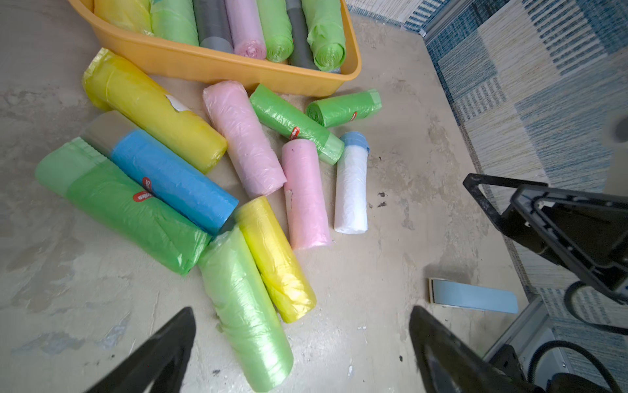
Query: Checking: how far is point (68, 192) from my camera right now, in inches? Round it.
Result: 7 in.
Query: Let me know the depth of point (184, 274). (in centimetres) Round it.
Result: Around 20 cm.
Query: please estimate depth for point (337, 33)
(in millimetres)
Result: I'd say 313 mm.
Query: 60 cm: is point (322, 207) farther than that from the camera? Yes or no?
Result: No.
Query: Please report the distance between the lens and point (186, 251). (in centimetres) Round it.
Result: It's roughly 20 cm from the lens.
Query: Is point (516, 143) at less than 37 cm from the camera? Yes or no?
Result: No.
